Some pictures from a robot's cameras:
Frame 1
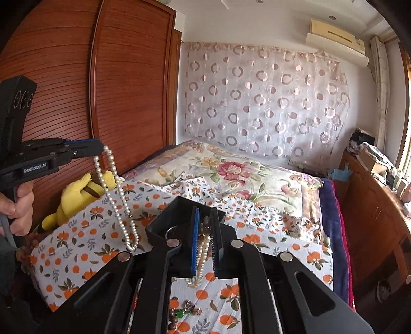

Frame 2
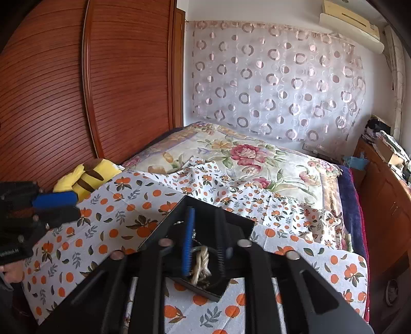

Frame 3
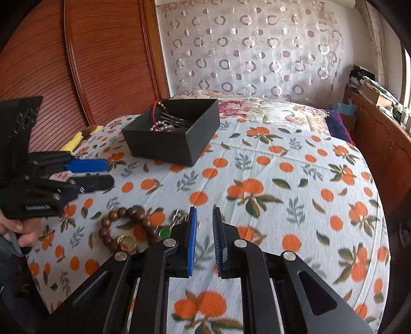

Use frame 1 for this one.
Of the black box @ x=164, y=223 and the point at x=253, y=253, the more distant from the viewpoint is the black box @ x=164, y=223.
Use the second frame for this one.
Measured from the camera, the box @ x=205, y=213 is 10.3 in away.
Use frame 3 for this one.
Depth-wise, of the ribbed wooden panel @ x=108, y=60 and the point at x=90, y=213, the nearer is the point at x=90, y=213.
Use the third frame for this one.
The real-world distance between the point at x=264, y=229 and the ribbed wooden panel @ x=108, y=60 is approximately 47.4 in.
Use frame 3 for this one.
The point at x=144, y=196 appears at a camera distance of 7.7 in.
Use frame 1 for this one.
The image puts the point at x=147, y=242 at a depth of 12.5 in.
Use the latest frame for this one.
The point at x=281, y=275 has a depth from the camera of 2.3 in.
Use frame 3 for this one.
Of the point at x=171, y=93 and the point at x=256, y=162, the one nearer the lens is the point at x=256, y=162.
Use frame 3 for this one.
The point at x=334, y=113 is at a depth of 34.6 in.
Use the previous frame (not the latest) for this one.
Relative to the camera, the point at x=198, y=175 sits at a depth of 29.2 in.
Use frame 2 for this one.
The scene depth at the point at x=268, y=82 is 59.9 in.
